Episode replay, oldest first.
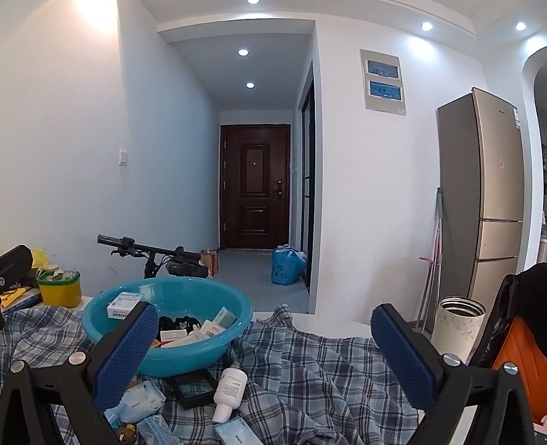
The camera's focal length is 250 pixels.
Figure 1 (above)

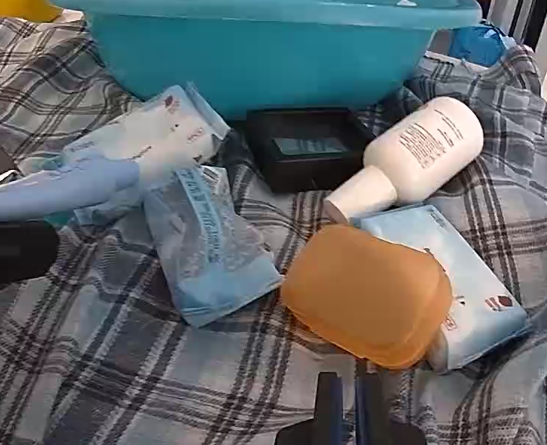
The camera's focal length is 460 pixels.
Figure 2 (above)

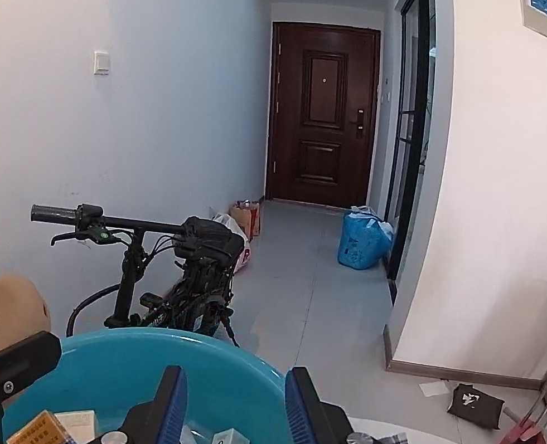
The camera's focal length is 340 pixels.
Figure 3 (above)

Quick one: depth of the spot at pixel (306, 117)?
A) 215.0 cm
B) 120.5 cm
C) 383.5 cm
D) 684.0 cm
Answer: C) 383.5 cm
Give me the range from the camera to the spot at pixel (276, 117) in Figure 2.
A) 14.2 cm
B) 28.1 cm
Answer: B) 28.1 cm
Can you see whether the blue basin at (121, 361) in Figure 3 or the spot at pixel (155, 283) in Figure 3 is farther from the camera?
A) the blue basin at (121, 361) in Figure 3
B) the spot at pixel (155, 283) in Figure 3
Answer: B) the spot at pixel (155, 283) in Figure 3
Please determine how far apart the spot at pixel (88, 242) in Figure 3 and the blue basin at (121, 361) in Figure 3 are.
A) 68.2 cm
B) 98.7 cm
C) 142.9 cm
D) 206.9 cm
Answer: B) 98.7 cm
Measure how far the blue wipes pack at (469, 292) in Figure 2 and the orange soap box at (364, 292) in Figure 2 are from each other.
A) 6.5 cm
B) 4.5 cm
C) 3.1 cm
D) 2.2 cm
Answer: B) 4.5 cm
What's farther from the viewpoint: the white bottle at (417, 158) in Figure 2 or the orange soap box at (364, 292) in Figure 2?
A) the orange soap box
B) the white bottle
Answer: B) the white bottle
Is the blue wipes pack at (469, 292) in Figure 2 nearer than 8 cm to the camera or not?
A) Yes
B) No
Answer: B) No
